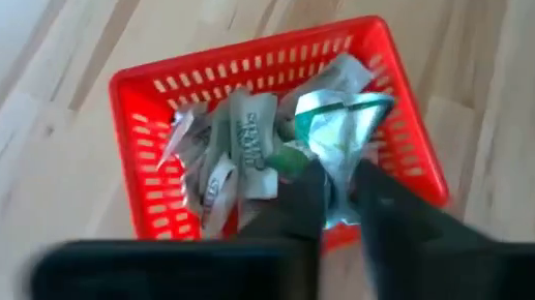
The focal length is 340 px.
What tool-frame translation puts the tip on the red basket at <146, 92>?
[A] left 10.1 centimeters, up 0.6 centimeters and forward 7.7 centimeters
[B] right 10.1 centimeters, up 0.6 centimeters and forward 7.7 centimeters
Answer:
A
